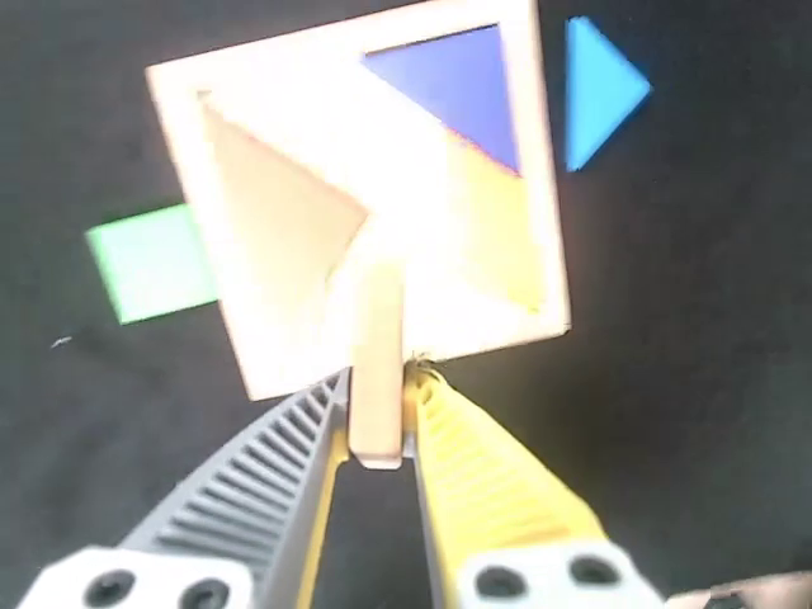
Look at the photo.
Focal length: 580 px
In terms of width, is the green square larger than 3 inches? no
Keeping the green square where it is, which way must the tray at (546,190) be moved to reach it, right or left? left
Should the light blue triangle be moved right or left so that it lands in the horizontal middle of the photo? left
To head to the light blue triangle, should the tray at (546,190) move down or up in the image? up
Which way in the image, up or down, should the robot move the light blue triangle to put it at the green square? down
